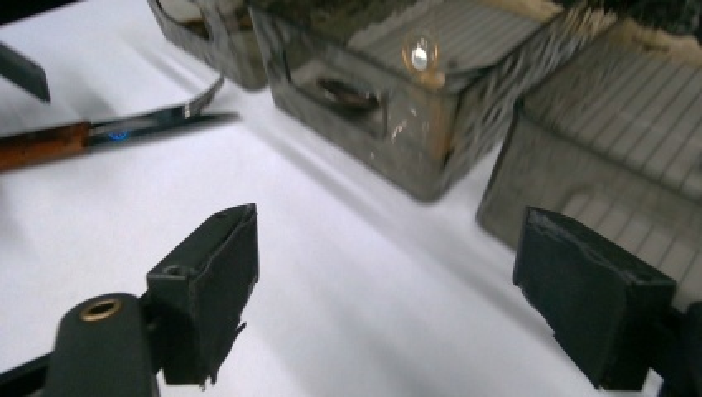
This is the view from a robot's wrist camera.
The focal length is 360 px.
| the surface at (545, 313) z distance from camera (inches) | 3 |
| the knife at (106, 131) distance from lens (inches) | 10 |
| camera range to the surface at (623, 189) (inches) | 5 |
